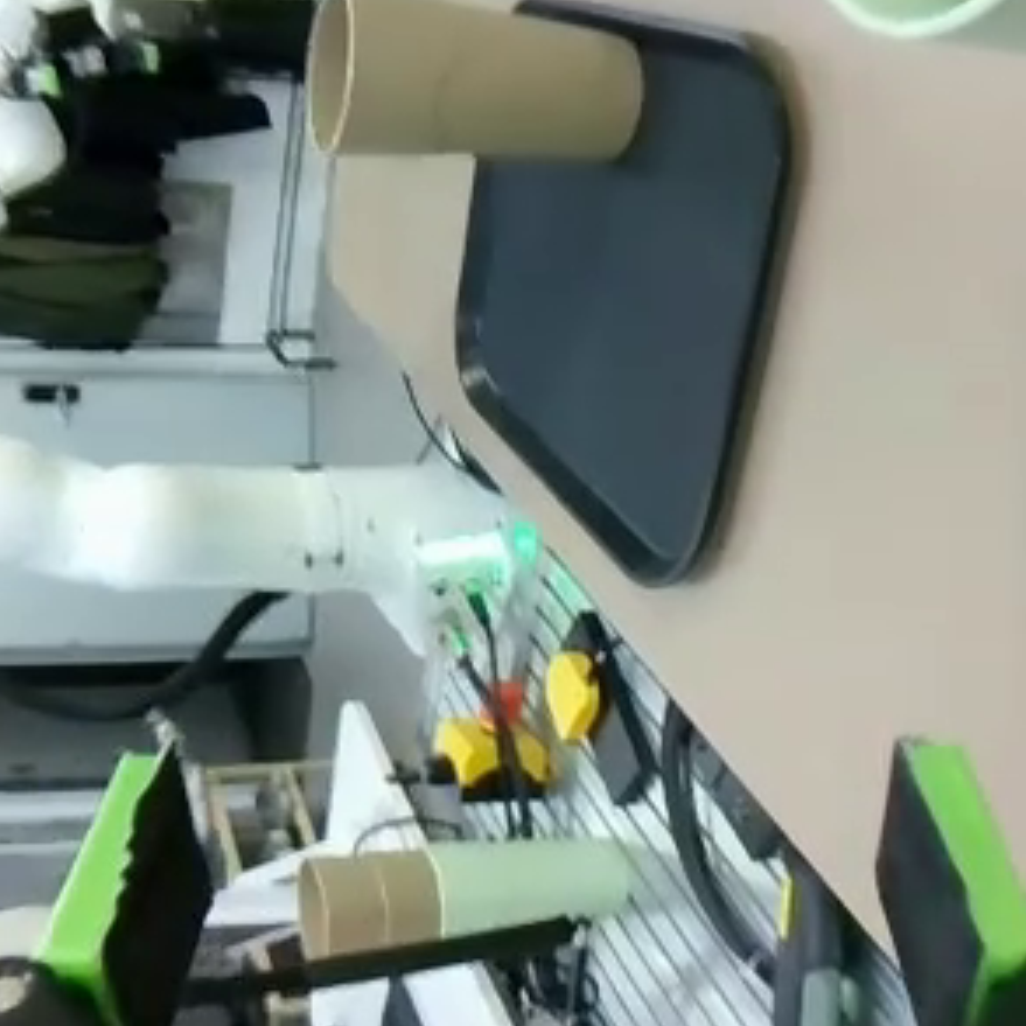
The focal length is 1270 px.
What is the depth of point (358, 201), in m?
1.131
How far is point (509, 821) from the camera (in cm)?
109.2
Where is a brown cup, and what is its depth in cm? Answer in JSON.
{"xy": [411, 75], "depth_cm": 57.5}
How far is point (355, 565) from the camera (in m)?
1.099
